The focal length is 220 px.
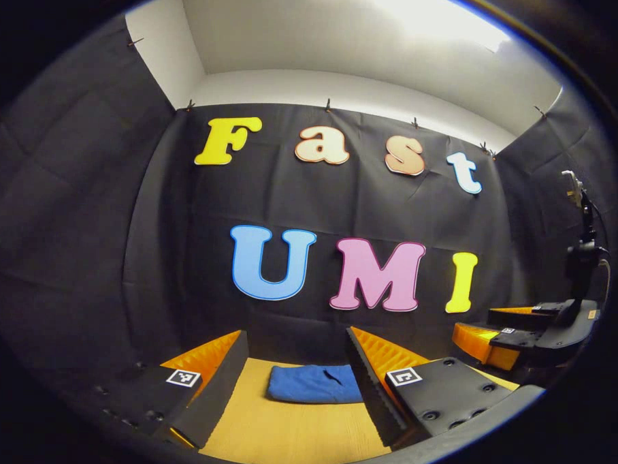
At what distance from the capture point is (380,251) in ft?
2.496

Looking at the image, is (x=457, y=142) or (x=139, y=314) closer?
(x=139, y=314)

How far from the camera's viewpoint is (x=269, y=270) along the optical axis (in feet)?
2.436

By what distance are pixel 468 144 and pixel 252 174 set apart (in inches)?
44.08

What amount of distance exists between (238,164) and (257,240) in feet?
1.180

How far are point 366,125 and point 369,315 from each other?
0.918 metres

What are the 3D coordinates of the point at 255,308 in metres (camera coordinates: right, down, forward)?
(-0.192, 0.319, 0.730)

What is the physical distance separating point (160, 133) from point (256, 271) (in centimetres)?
89.7

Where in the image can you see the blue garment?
(314,384)

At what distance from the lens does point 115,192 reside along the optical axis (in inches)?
22.06

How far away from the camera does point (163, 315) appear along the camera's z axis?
0.694m

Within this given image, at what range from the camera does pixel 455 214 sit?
0.772 metres

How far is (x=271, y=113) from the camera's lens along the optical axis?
0.873 metres

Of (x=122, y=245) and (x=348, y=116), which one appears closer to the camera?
(x=122, y=245)

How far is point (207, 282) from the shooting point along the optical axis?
2.423ft

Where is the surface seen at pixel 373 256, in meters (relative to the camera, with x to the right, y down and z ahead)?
(0.236, 0.099, 0.757)

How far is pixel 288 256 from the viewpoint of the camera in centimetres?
75.4
